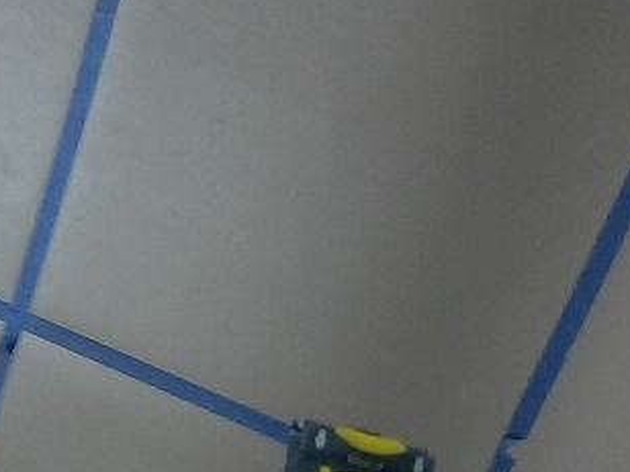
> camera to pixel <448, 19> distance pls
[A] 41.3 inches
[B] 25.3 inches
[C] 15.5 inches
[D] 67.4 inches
C
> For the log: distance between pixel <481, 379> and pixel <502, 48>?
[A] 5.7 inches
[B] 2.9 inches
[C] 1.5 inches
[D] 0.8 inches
A
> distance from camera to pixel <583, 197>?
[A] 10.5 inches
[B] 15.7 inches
B
